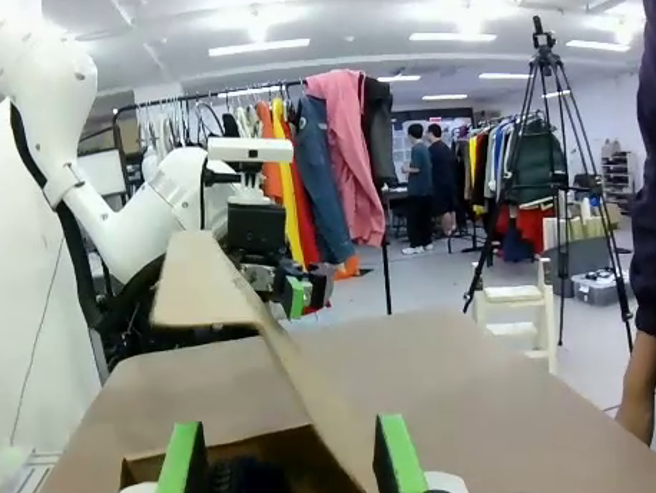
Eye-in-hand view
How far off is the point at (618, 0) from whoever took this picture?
4175 mm

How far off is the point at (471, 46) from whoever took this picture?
5763 mm

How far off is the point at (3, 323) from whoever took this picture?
1451 mm

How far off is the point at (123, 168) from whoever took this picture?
1261 mm

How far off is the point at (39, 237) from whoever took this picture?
1564 mm

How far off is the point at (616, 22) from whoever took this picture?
4867 mm

